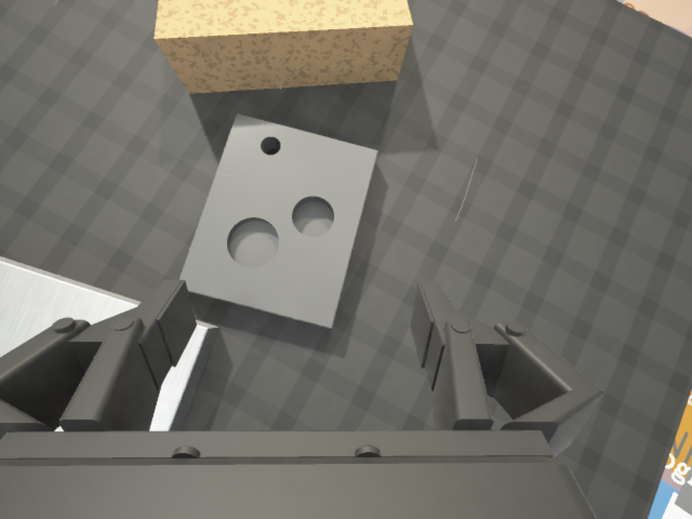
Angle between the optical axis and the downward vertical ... 10°
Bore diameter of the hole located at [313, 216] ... 2 centimeters
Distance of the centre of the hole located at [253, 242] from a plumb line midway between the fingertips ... 4 centimeters
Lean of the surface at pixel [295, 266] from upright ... 90°
